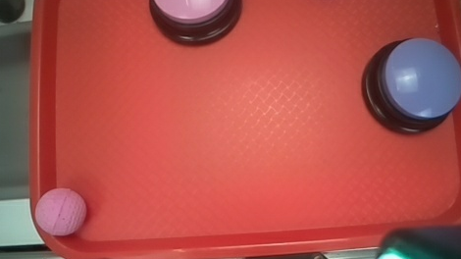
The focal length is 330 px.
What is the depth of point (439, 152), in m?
0.31
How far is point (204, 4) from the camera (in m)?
0.28
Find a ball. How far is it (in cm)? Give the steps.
Position in the image: (61, 211)
Edge pixels: (34, 211), (86, 211)
Span in the image = 86 - 34 = 52 px
Actual span ≈ 4.5 cm
Distance = focal length · actual span / span in the image = 330 · 4.5 / 52 = 28.6 cm
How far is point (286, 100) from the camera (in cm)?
31.8
